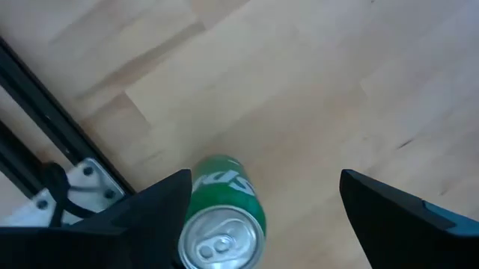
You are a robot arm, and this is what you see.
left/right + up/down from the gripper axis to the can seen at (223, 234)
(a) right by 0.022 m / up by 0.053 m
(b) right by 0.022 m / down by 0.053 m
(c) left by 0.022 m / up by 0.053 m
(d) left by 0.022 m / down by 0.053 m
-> d
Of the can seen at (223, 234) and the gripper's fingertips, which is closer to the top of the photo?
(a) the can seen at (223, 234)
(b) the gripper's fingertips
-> b
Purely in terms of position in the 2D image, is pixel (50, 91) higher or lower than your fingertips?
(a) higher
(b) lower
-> a
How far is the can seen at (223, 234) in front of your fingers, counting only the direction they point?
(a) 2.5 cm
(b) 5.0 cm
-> a
